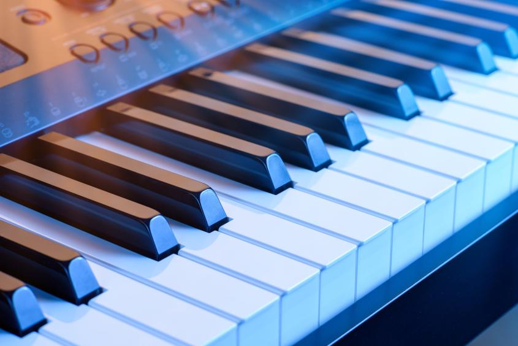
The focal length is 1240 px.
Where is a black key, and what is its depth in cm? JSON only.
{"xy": [200, 146], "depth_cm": 45.7}
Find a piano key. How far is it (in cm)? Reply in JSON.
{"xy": [291, 211], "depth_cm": 42.7}
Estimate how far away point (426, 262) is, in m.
0.448
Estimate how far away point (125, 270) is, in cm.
39.4
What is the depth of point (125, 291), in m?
0.384
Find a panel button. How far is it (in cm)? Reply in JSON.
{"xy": [34, 16], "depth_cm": 47.0}
